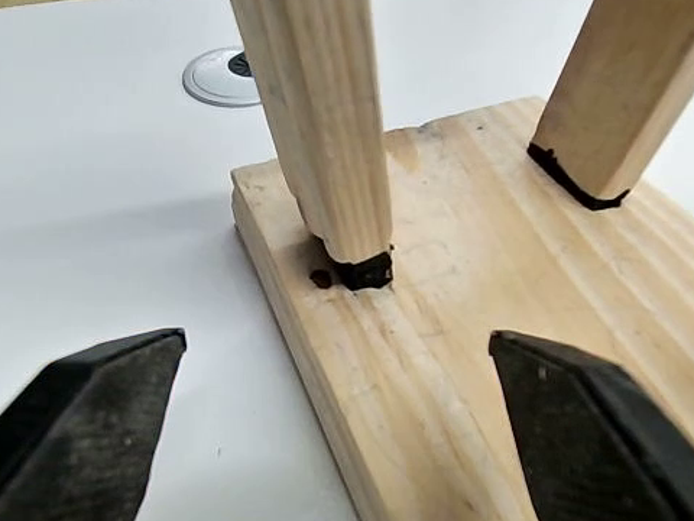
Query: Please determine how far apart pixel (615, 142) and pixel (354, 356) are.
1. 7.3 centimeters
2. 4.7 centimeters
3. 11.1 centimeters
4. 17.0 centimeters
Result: 3. 11.1 centimeters
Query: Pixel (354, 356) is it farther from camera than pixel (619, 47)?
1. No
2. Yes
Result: 1. No
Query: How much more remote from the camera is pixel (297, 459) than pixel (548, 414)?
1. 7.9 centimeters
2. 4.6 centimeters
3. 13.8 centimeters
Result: 2. 4.6 centimeters
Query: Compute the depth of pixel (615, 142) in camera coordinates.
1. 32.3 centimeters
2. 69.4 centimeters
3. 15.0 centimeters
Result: 3. 15.0 centimeters
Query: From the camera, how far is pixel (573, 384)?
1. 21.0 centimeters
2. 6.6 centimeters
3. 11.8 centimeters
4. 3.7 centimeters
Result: 2. 6.6 centimeters
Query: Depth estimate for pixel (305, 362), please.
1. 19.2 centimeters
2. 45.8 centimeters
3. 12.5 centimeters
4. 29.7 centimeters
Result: 3. 12.5 centimeters
